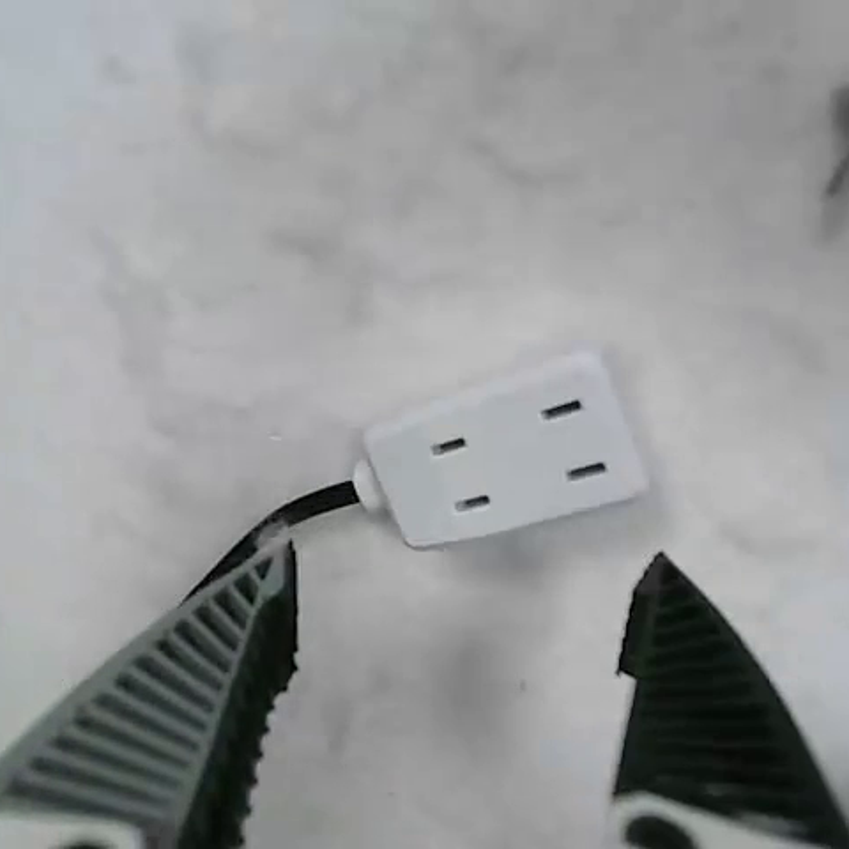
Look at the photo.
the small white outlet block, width ~2.6 centimetres
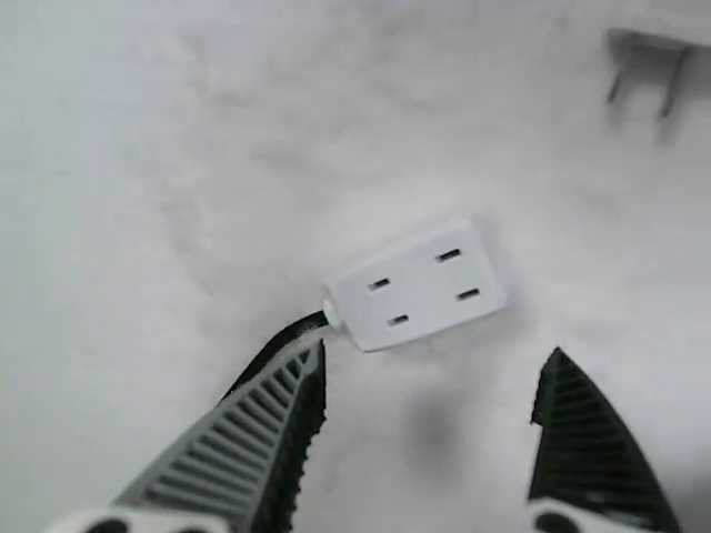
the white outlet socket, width ~2.7 centimetres
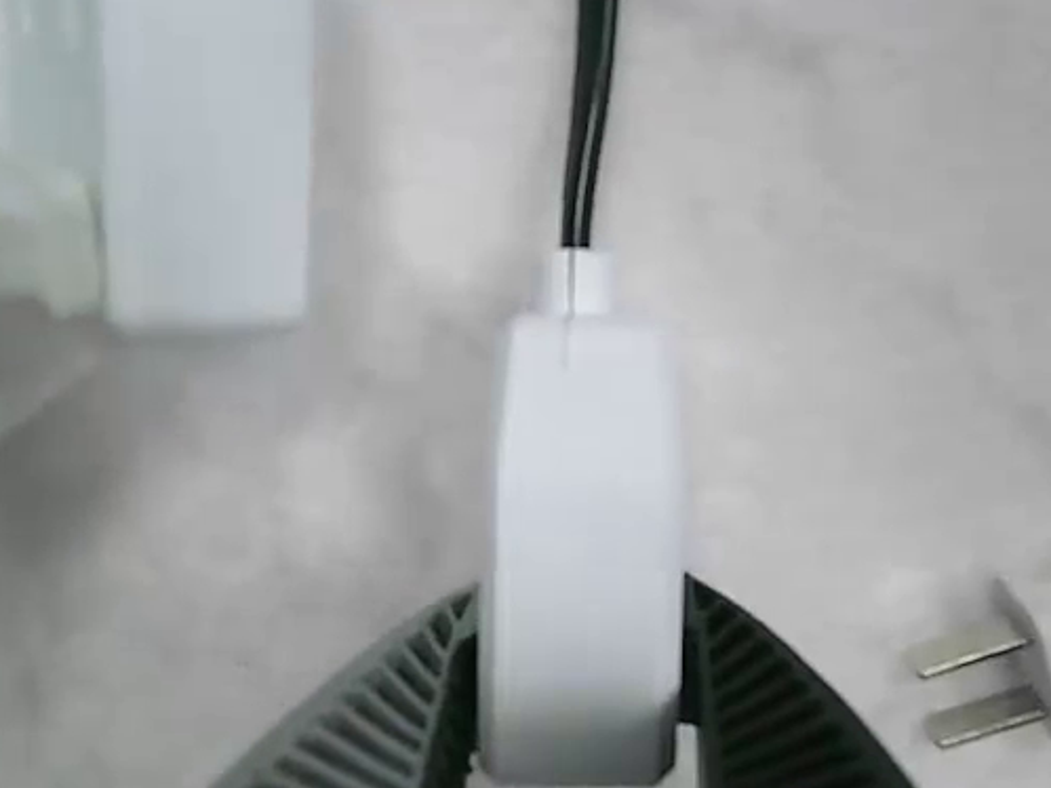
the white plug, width ~2.1 centimetres
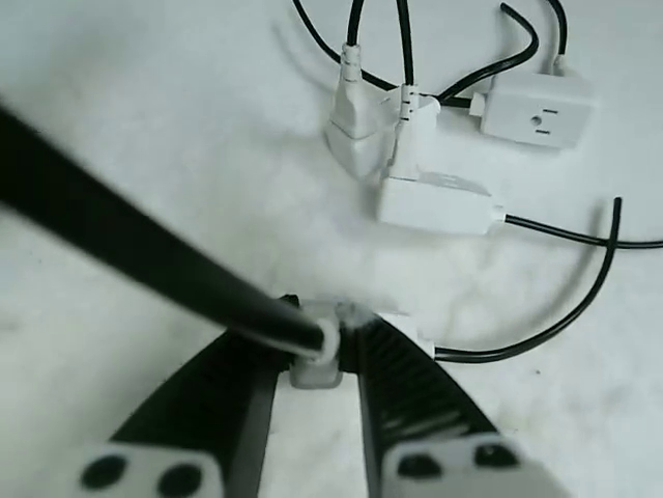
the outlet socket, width ~3.3 centimetres
